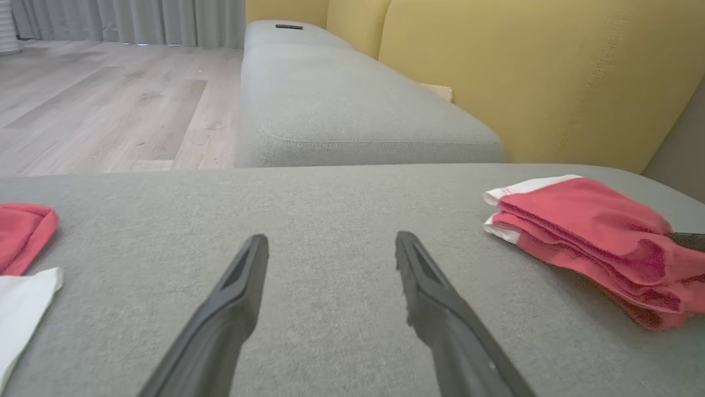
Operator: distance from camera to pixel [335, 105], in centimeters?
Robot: 69.0
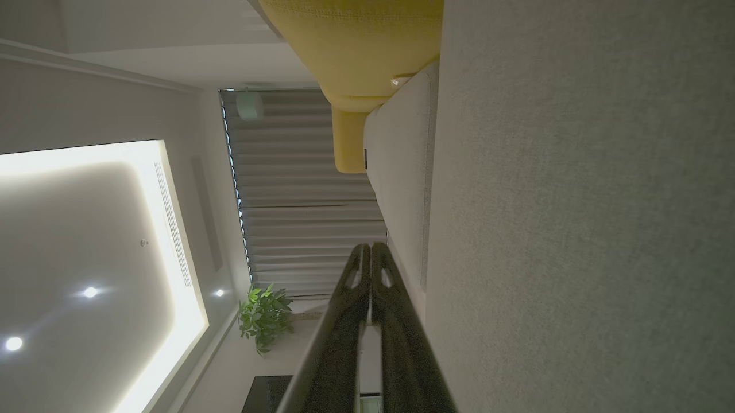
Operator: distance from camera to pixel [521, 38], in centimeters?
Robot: 18.6
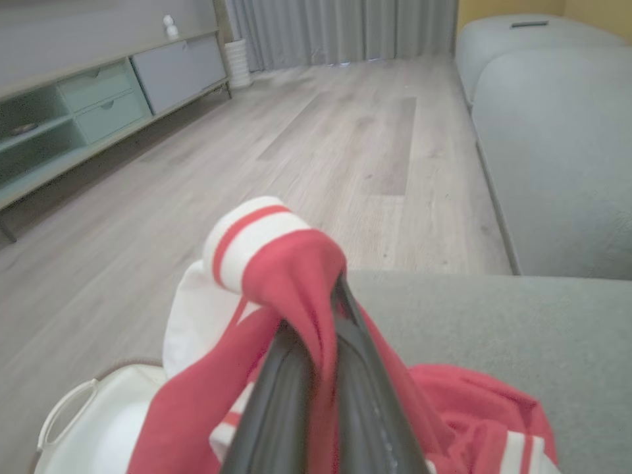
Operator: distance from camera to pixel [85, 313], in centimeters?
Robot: 90.6
